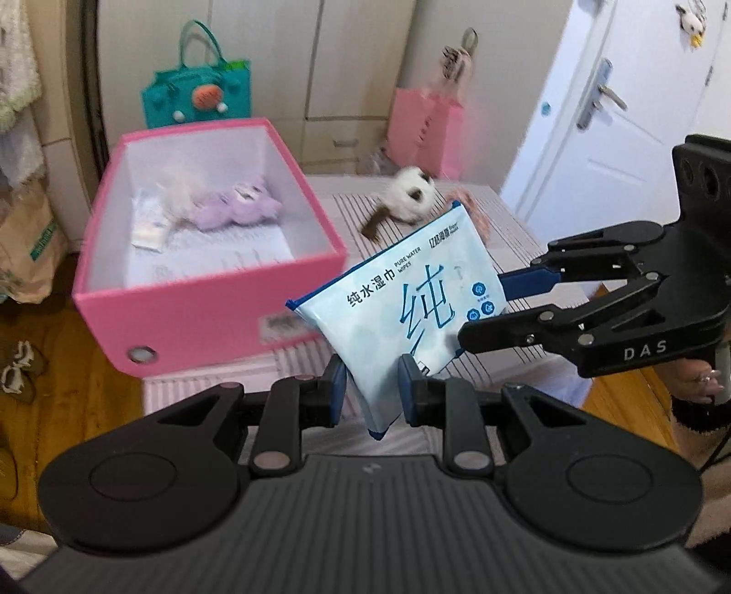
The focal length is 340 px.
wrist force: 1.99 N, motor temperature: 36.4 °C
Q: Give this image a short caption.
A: Gripper holding wipes beside an open pink box
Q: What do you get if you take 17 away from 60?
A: 43
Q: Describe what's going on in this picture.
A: A black gripper holds a packet of wet wipes over a striped surface, near an open pink box with a purple plush toy inside, while a second gripper is in view on the right.
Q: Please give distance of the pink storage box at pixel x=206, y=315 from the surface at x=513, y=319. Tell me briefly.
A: approx 20.5 cm
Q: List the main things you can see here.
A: wipes packet, pink box, plush toys, bags, shoes, grippers, door
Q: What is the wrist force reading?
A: The wrist force reads 1.99 N.
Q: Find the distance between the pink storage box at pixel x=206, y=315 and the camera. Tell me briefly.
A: I'd say 23.1 cm.
